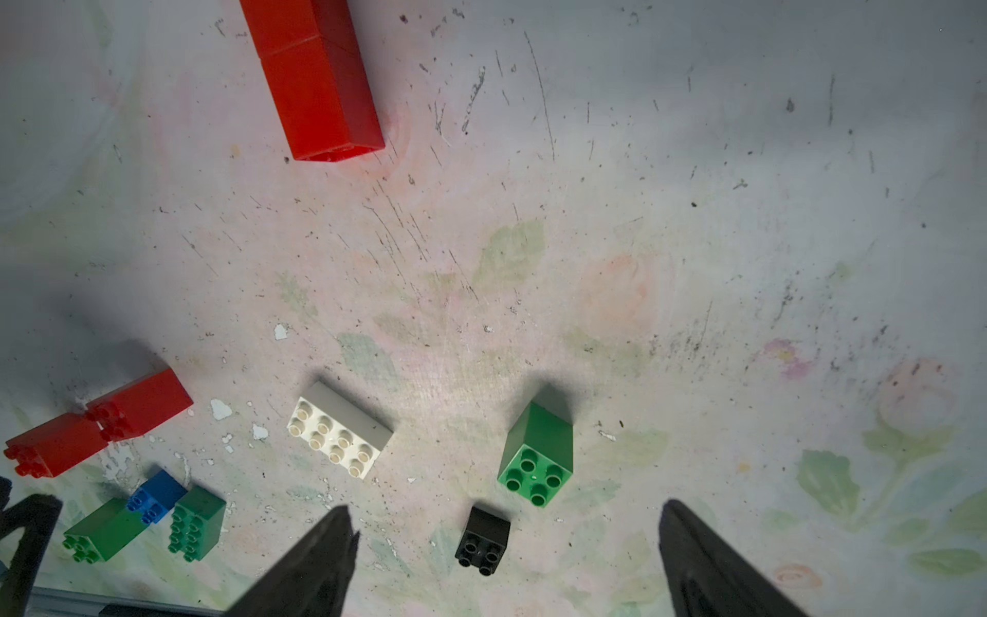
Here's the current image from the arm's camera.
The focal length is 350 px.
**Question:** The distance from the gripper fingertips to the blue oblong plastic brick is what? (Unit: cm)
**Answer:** Around 38.7 centimeters

